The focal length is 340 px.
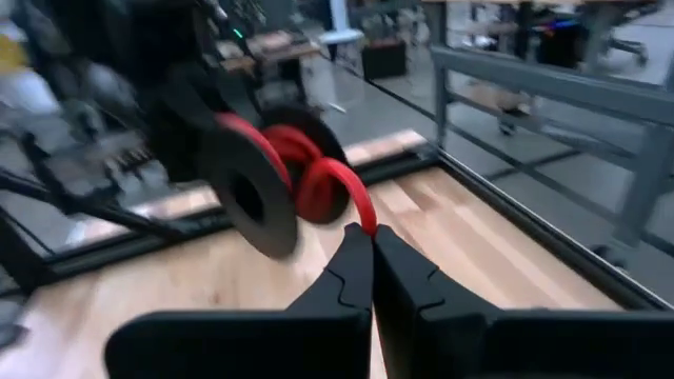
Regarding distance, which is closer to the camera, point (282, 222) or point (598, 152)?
point (282, 222)

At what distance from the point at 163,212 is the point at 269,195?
0.637m

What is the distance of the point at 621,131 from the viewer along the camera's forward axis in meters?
1.169

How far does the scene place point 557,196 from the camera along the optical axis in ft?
5.783

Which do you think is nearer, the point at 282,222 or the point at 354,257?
the point at 354,257

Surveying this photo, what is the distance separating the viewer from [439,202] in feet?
1.876

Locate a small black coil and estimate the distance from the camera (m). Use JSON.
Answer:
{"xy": [248, 200], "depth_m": 0.148}

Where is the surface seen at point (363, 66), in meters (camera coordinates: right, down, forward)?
(0.329, -1.372, 3.867)

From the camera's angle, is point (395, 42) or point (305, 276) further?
point (395, 42)

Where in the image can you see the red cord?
(365, 215)

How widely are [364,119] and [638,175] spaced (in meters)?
2.189

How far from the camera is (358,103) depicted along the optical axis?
346.8 centimetres

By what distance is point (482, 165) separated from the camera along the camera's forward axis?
6.964 ft

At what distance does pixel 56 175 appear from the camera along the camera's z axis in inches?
6.87

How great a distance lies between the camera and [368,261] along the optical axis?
7.8 centimetres

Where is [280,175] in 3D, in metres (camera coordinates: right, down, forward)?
(-0.021, -0.005, 0.130)

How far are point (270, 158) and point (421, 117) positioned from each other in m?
2.930

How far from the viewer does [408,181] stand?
25.22 inches

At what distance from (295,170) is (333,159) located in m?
0.018
